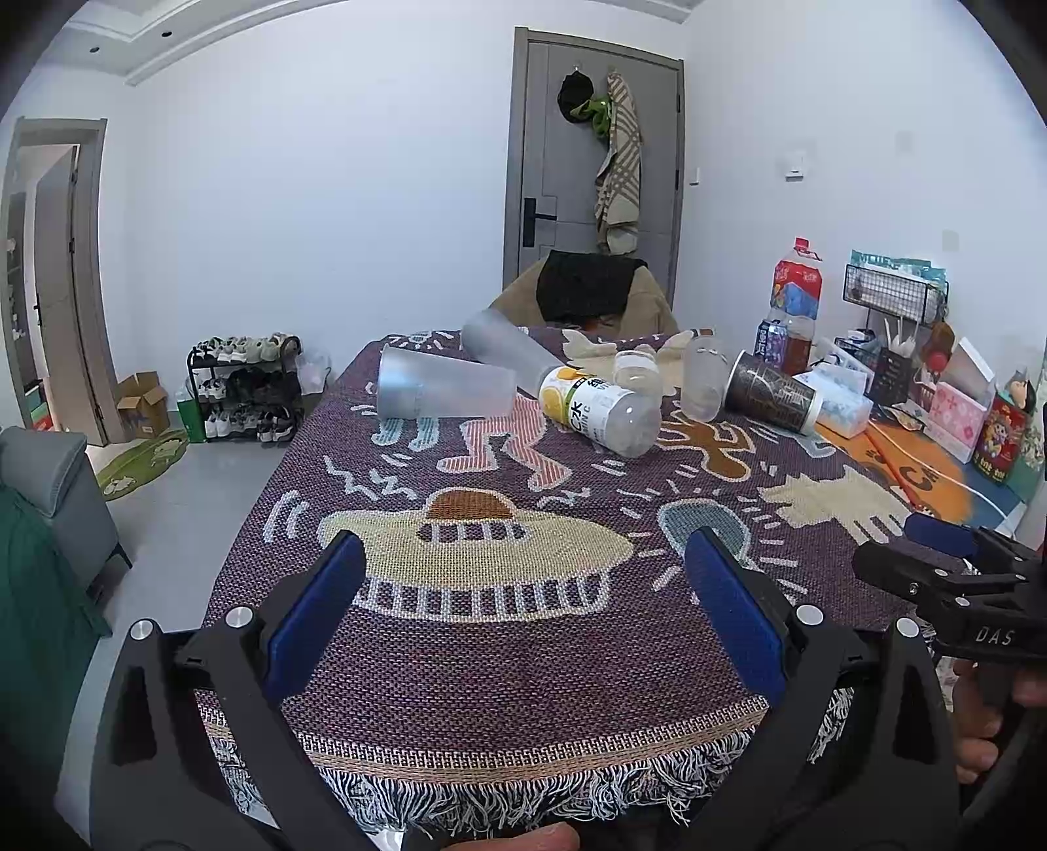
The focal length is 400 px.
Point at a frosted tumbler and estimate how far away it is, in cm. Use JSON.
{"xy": [419, 385], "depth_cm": 42.1}
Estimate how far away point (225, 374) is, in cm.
164.8
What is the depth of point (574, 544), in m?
0.28
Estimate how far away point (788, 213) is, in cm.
103.8
